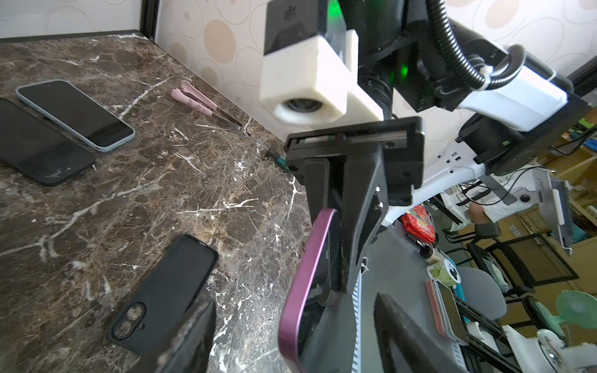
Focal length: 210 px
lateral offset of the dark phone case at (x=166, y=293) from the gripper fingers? Just about 7.1in left.
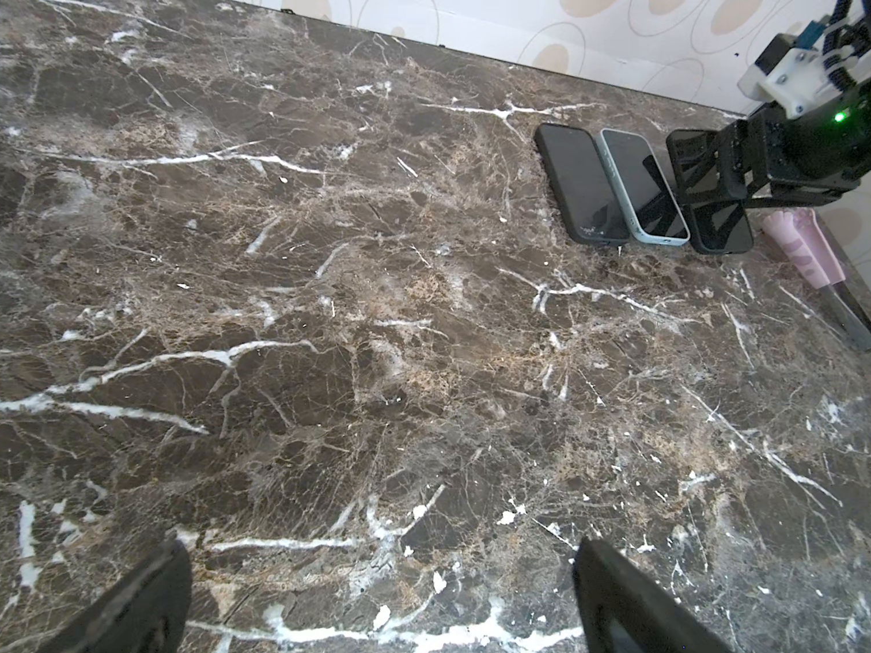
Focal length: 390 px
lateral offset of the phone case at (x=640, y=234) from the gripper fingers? Just about 10.9in right.
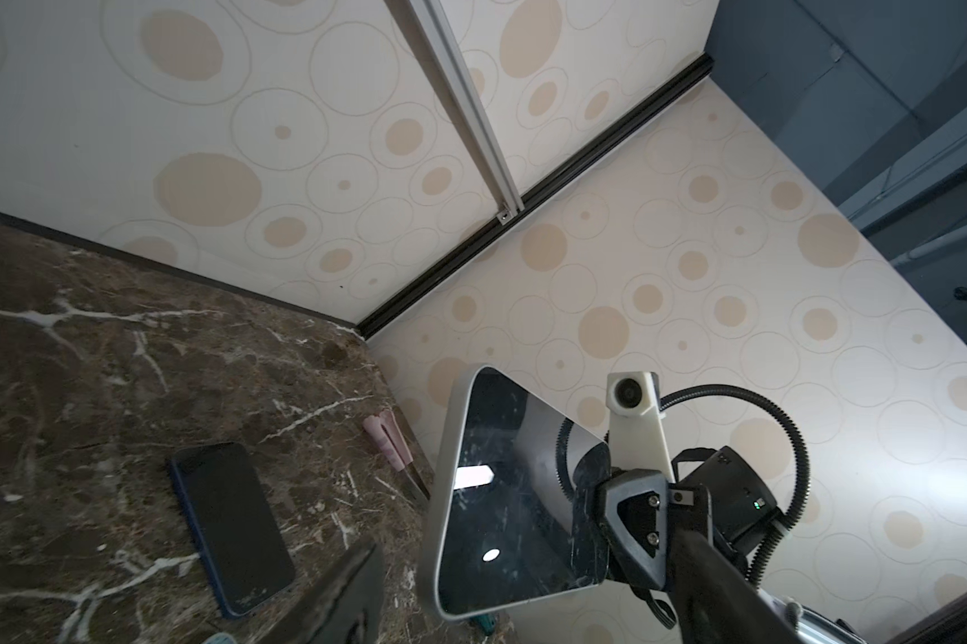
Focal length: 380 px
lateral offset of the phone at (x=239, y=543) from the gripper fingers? Just about 10.1in left.
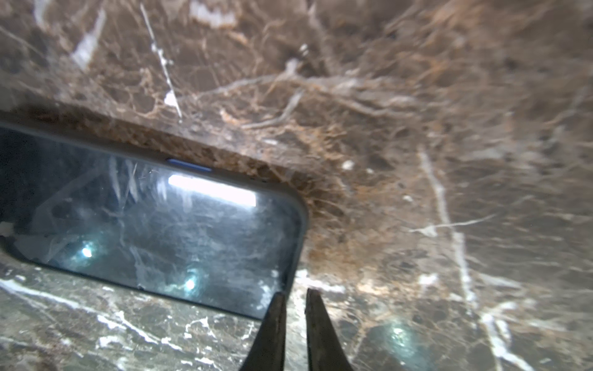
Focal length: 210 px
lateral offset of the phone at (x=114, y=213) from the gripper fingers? Just about 3.1in left.
